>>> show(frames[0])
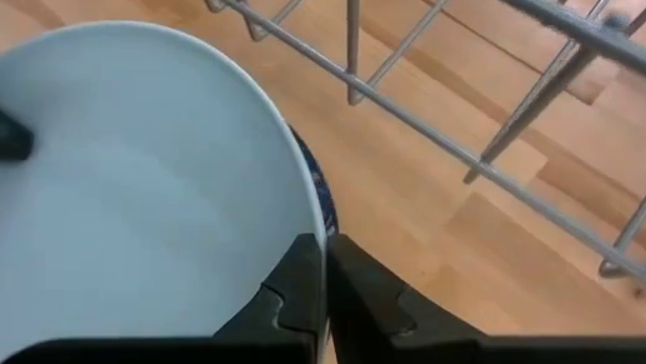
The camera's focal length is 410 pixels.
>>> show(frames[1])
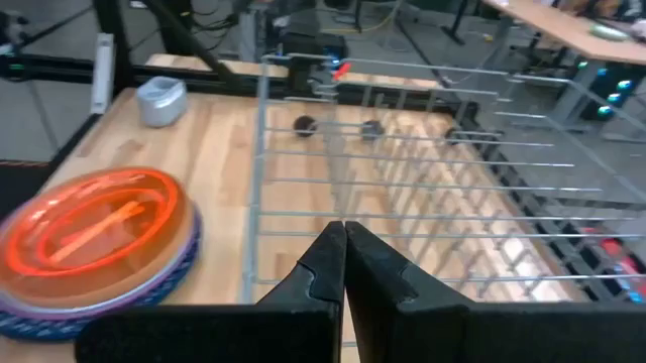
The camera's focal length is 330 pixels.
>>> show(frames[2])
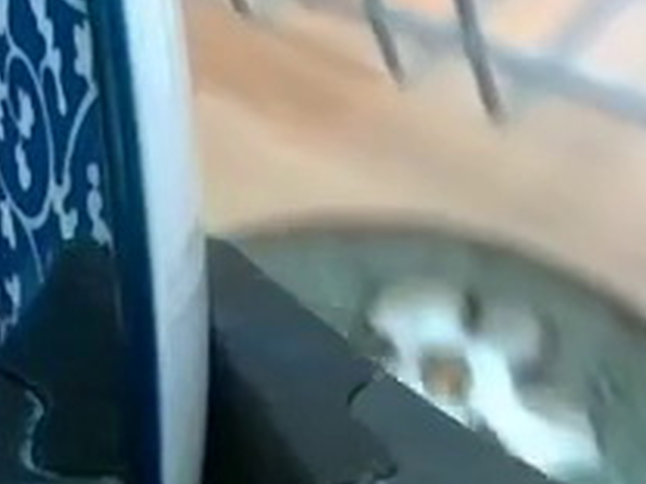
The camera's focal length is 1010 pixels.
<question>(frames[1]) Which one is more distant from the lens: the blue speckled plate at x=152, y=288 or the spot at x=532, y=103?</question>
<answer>My answer is the spot at x=532, y=103.</answer>
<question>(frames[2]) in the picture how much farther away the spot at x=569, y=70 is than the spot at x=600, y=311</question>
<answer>Close to 87 mm.</answer>
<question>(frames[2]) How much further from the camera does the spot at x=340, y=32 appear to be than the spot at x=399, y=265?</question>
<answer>My estimate is 103 mm.</answer>
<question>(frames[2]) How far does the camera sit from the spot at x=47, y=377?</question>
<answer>I'd estimate 74 mm.</answer>
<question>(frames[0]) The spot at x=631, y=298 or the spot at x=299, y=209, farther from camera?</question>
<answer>It's the spot at x=631, y=298.</answer>
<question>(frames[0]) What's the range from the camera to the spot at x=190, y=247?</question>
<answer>About 148 mm.</answer>
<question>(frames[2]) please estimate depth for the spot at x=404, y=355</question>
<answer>It's roughly 292 mm from the lens.</answer>
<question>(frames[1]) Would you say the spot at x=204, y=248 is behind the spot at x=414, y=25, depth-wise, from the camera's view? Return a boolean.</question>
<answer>False</answer>
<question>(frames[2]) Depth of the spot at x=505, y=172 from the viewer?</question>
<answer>Roughly 340 mm from the viewpoint.</answer>
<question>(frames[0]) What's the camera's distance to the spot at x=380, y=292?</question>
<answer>It's roughly 73 mm from the lens.</answer>
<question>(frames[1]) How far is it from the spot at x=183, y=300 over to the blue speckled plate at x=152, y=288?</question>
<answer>47 mm or so.</answer>
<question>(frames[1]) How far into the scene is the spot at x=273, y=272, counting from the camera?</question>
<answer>The spot at x=273, y=272 sits about 400 mm away.</answer>
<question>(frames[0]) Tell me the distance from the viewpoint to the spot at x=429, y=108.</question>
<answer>Roughly 256 mm.</answer>
